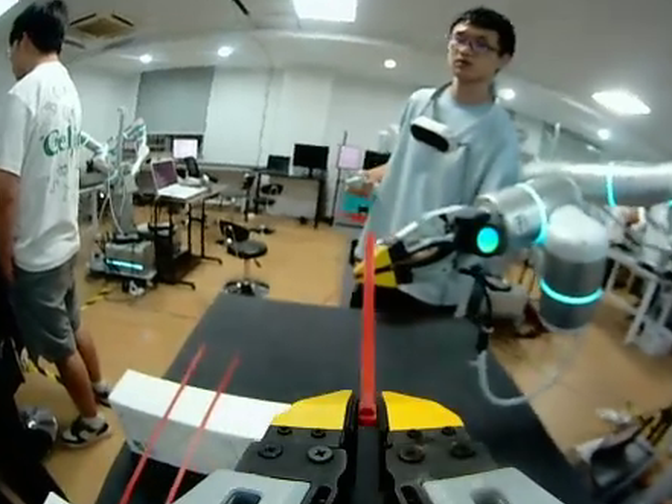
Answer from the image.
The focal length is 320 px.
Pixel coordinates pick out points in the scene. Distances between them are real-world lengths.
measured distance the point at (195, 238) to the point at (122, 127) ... 156 cm
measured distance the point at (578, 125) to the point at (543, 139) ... 73 cm
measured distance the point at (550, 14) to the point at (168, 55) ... 471 cm
